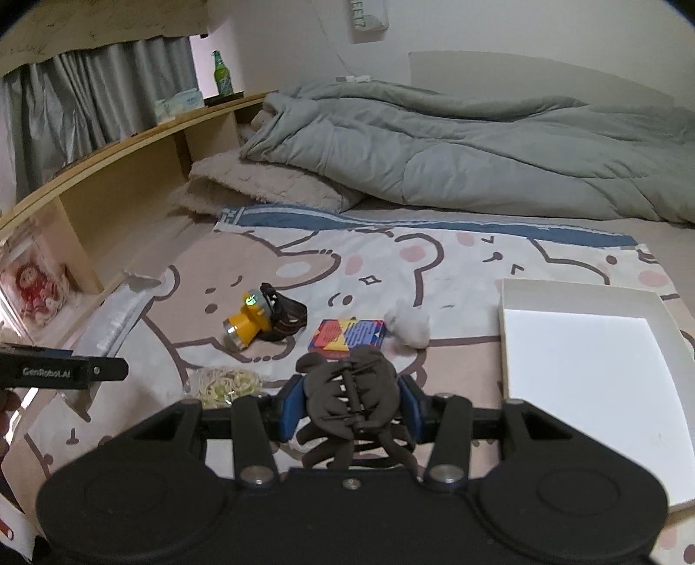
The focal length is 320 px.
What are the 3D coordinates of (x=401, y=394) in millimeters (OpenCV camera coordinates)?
(18, 35, 121)

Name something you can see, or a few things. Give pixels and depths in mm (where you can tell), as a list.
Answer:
- yellow headlamp [256,319]: 444 mm
- bear-print blanket [392,268]: 541 mm
- white fluffy ball [409,323]: 383 mm
- wooden shelf headboard [131,174]: 817 mm
- green bottle [223,73]: 1025 mm
- colourful card box [348,337]

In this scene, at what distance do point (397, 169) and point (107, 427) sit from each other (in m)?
0.77

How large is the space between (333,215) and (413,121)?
38.2cm

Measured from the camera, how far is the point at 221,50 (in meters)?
1.05

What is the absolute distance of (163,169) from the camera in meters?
0.95

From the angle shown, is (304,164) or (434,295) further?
(304,164)

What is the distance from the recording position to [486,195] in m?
0.68

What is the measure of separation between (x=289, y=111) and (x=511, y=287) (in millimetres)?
651

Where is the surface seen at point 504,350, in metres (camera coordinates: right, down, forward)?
(0.167, 0.052, 0.332)

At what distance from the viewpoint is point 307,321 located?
467mm

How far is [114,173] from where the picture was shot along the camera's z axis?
747 millimetres

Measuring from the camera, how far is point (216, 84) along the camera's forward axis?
1.05 metres

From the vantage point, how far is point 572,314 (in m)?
0.40

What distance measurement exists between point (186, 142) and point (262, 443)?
132.2cm

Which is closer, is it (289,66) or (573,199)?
(573,199)

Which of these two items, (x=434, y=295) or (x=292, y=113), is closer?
(x=434, y=295)

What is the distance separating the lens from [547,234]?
568 mm
